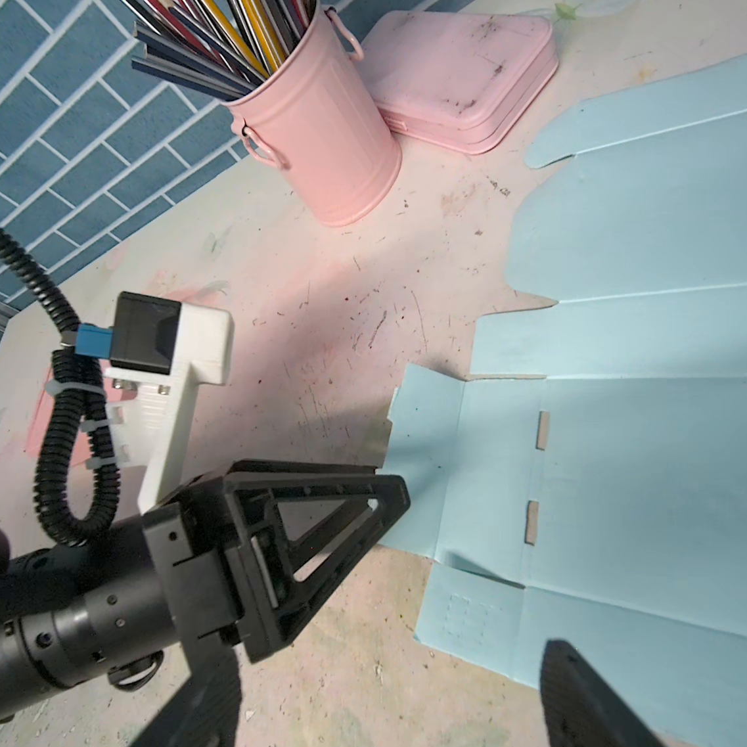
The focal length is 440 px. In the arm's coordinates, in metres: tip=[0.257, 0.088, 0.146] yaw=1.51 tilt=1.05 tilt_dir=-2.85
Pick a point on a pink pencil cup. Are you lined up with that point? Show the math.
Pink pencil cup: at (309, 124)
Spot straight below the gripper: (536, 663)
Error right in the picture ≈ -0.081 m
Error up in the picture ≈ 0.309 m
Picture right, in the arm's axes = (cos(yaw), sin(yaw)) = (cos(1.51), sin(1.51)) = (0.061, 0.998)
Picture up, in the arm's axes = (-sin(yaw), cos(yaw)) = (-0.998, 0.061)
Move = error right * picture right + error up * picture up = -0.081 * (0.061, 0.998) + 0.309 * (-0.998, 0.061) = (-0.313, -0.062) m
New position = tip + move = (0.257, 0.088) + (-0.313, -0.062) = (-0.056, 0.026) m
Distance to move = sqrt((-0.313)^2 + (-0.062)^2) = 0.319 m
Lined up (within 0.02 m)? 0.319 >= 0.02, so no
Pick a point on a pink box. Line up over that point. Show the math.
Pink box: at (453, 72)
Spot straight below the gripper: (536, 663)
Error right in the picture ≈ 0.010 m (measured parallel to the ground, though from here the point appears left of the landing spot)
Error up in the picture ≈ 0.360 m
Picture right, in the arm's axes = (cos(yaw), sin(yaw)) = (cos(1.51), sin(1.51)) = (0.061, 0.998)
Picture up, in the arm's axes = (-sin(yaw), cos(yaw)) = (-0.998, 0.061)
Move = error right * picture right + error up * picture up = 0.010 * (0.061, 0.998) + 0.360 * (-0.998, 0.061) = (-0.359, 0.032) m
New position = tip + move = (0.257, 0.088) + (-0.359, 0.032) = (-0.102, 0.120) m
Distance to move = sqrt((-0.359)^2 + 0.032^2) = 0.360 m
Lined up before moving (within 0.02 m)? 0.360 >= 0.02, so no
